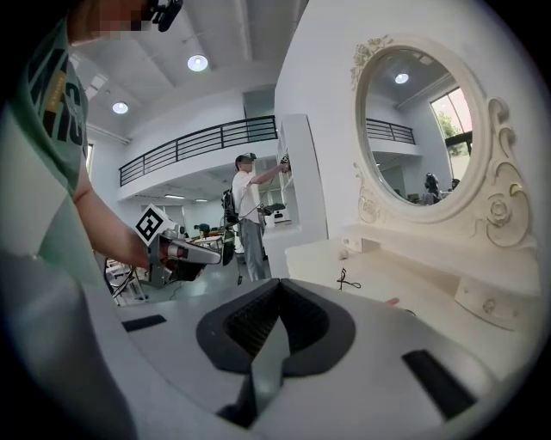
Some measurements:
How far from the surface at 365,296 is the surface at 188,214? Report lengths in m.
6.73 m
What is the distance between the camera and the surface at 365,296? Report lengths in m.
0.27 m
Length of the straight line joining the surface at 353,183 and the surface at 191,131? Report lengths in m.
4.54 m
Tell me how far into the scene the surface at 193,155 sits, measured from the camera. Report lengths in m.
3.14 m
